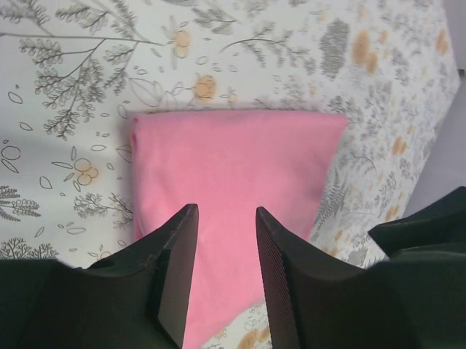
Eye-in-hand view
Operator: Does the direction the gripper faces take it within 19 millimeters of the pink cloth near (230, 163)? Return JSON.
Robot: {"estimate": false}
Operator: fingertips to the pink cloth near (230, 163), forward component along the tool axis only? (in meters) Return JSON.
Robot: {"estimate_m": 0.076}
